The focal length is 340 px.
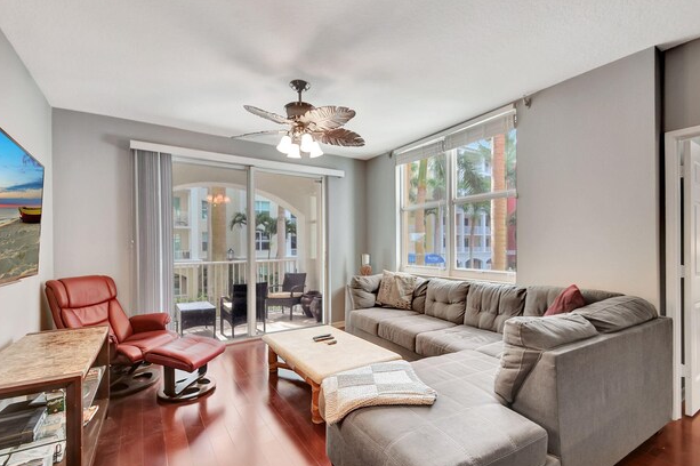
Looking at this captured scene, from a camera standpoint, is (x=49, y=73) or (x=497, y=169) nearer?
(x=49, y=73)

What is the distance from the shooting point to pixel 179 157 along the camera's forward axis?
4.00 metres

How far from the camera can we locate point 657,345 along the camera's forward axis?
208cm

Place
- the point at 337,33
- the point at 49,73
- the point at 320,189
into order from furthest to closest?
the point at 320,189 → the point at 49,73 → the point at 337,33

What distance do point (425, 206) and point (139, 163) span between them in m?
3.40

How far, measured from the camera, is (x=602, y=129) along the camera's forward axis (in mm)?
2638

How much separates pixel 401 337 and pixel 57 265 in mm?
3418

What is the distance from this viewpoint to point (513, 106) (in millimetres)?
3257

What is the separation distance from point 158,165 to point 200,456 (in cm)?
298

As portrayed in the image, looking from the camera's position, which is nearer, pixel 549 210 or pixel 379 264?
pixel 549 210

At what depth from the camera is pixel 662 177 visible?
7.83 feet

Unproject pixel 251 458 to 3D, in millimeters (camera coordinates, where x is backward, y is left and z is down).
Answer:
(-2035, 582, 1338)

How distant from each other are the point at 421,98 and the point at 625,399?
2675mm

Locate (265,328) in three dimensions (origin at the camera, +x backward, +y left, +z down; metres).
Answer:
(-4.61, 1.14, 1.29)

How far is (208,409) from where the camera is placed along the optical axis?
263cm

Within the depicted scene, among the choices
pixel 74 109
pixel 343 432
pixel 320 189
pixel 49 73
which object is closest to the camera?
pixel 343 432

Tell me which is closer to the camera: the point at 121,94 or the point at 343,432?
the point at 343,432

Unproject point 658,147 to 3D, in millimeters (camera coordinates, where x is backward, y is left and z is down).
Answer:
(-2373, -2183, -603)

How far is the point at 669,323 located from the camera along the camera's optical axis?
2.19 meters

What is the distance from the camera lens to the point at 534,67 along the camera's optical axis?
260 cm

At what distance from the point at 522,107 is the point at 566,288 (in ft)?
5.65

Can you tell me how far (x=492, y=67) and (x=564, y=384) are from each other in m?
2.23

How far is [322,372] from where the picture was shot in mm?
2308
